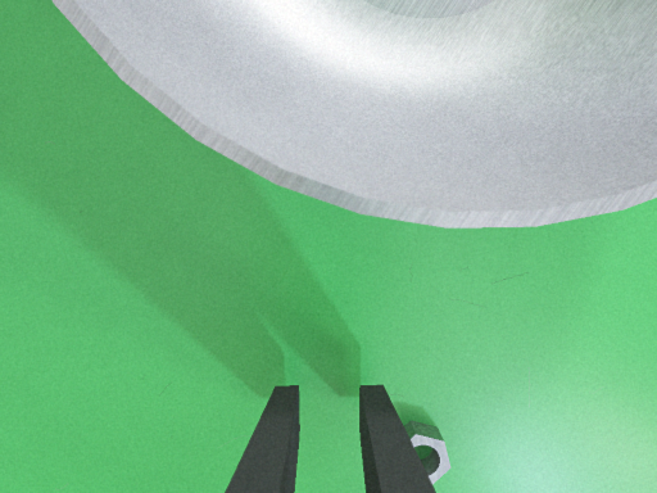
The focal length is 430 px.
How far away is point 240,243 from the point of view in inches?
5.21

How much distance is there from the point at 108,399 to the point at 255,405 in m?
0.05

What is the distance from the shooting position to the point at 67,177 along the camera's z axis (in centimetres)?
12.9

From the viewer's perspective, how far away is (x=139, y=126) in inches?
5.02

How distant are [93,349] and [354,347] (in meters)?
0.08

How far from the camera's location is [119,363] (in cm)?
13.7

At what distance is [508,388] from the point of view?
0.14 m

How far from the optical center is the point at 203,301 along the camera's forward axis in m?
0.14

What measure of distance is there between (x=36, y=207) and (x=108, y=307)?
0.122 ft

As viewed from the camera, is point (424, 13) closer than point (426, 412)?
Yes

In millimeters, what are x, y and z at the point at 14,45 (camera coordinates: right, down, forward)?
(-91, -58, 124)

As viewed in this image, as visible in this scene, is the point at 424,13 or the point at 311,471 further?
the point at 311,471

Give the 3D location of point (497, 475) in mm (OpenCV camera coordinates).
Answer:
(57, 77, 143)

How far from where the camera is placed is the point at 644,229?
5.23 inches

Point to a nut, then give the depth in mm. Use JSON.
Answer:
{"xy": [431, 438], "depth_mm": 132}

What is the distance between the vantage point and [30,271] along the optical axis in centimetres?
13.3

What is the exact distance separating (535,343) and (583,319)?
1.7 centimetres
